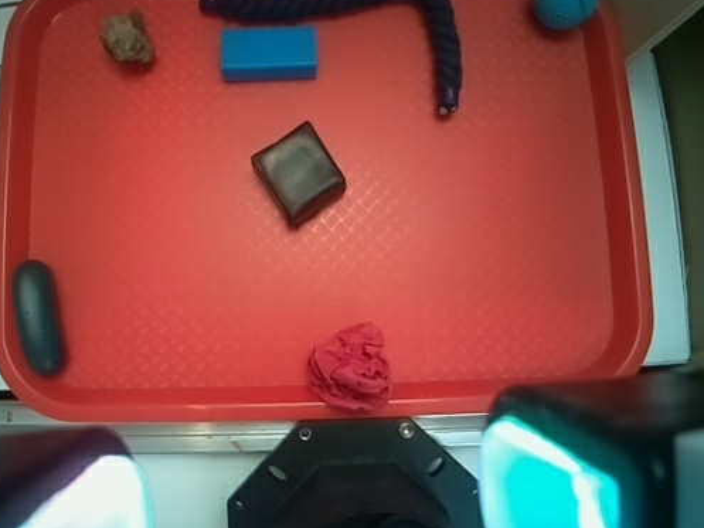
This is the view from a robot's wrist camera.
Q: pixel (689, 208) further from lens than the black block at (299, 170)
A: Yep.
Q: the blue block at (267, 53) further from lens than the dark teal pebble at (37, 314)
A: Yep.
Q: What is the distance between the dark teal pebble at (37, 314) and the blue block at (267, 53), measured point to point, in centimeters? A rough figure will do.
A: 21
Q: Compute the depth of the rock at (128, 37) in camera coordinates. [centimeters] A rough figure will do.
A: 27
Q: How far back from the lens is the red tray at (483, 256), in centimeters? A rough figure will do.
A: 30
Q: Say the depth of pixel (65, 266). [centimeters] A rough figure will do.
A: 27
